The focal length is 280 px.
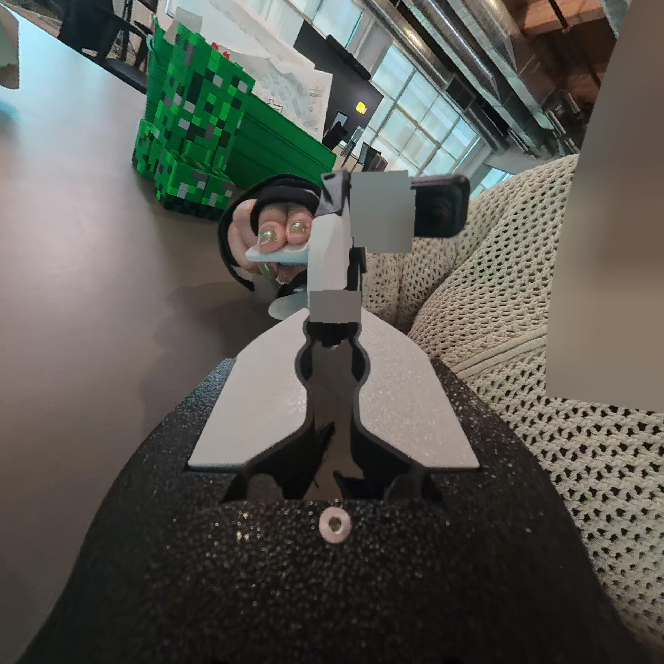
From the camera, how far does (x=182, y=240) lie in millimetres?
271

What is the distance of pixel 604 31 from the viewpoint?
3014 mm

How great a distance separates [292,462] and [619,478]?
0.222m

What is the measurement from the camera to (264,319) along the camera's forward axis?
255 millimetres

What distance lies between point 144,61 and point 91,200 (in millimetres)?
3247

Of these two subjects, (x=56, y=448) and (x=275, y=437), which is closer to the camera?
(x=275, y=437)

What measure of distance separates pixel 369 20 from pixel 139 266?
274.12 inches

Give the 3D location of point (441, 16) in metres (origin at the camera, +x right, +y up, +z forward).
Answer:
(1.452, 4.174, 3.684)

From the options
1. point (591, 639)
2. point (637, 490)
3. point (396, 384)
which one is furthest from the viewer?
point (637, 490)

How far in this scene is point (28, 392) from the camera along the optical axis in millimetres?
121

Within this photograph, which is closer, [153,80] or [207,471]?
[207,471]

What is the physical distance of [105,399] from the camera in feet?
0.445

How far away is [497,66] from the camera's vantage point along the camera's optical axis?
3.899 meters

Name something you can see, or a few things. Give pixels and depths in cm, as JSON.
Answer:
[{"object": "grey table", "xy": [72, 250], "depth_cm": 18.9}]

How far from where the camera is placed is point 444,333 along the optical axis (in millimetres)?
289

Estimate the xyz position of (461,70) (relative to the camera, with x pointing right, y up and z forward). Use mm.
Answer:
(1996, 4026, 4293)

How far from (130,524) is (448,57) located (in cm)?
672.1

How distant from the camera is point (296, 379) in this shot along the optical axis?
0.086 metres
